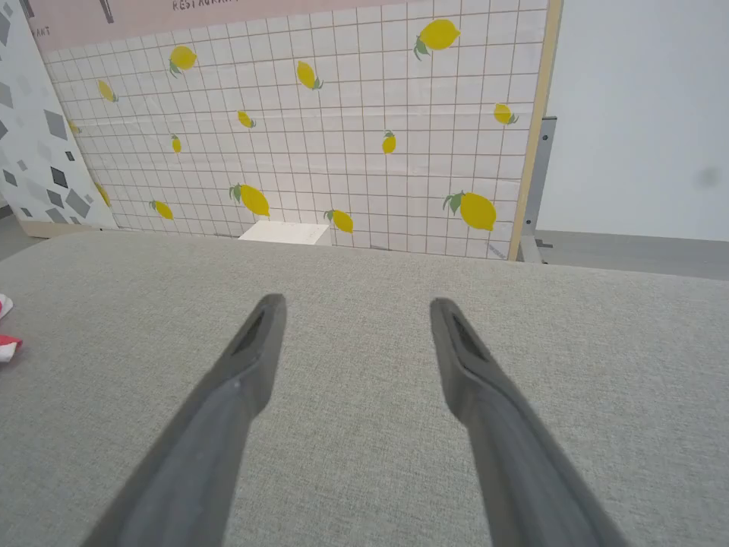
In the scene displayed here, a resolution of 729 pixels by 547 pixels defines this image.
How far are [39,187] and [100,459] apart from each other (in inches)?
57.93

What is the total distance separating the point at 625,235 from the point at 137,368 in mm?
1118

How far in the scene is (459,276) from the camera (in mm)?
385

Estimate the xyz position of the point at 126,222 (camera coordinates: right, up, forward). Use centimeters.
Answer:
(-79.0, 16.8, 120.0)

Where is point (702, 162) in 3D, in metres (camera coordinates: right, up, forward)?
(0.760, 0.251, 0.861)

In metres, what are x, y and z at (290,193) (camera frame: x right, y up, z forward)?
(-0.196, 0.213, 0.991)

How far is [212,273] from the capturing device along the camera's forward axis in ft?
1.339

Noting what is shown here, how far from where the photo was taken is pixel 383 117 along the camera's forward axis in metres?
0.822

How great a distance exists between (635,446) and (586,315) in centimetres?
12.4

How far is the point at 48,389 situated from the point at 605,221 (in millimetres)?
1141

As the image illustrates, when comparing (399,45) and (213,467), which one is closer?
(213,467)

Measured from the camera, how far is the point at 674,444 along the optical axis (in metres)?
0.216

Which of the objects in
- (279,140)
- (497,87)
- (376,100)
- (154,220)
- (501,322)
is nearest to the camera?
(501,322)

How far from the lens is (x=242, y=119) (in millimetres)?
910

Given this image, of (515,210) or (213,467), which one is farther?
(515,210)

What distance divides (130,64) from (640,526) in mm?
1211

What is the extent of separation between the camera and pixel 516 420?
0.073m

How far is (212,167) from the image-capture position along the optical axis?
1010 mm

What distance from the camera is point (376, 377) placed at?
0.877ft

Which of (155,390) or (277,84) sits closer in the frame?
(155,390)

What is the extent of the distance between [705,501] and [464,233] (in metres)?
0.759

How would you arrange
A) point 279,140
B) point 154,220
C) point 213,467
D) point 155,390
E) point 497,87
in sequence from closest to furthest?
point 213,467, point 155,390, point 497,87, point 279,140, point 154,220

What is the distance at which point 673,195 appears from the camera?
91.4 centimetres
